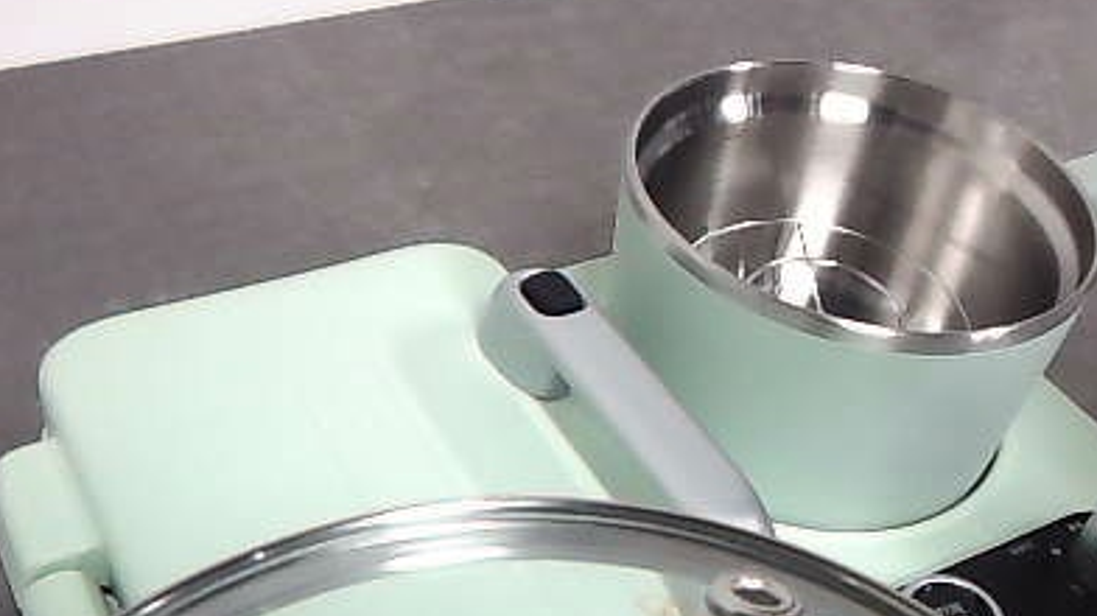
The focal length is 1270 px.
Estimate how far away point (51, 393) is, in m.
0.393
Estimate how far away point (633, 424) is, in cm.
35.8
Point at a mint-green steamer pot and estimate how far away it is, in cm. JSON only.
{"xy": [854, 264], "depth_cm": 48.2}
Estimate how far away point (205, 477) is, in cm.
37.3
